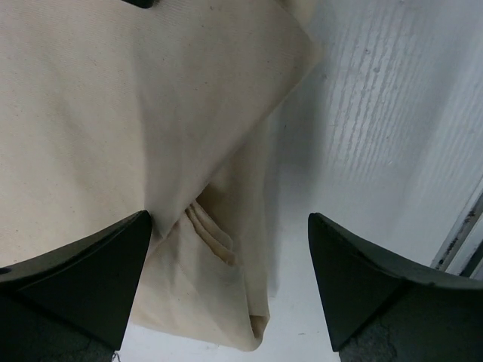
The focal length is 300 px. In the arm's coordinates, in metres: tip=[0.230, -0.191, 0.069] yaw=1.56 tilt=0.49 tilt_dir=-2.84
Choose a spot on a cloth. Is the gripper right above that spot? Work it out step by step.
Cloth: at (151, 113)
Spot straight below the gripper: (230, 216)
Offset right in the image ≈ -0.038 m
Offset up in the image ≈ 0.050 m
Image right, in the arm's axes = (cos(yaw), sin(yaw)) = (cos(1.56), sin(1.56)) = (0.011, 1.000)
Image up, in the arm's axes = (-sin(yaw), cos(yaw)) = (-1.000, 0.011)
Move = offset right × image right + offset up × image up = -0.038 × (0.011, 1.000) + 0.050 × (-1.000, 0.011) = (-0.050, -0.037) m
New position = tip + move = (0.230, -0.191) + (-0.050, -0.037) = (0.180, -0.228) m
Length of the move = √((-0.050)² + (-0.037)²) = 0.062 m
Lined up (within 0.02 m)? 0.062 ≥ 0.02, so no
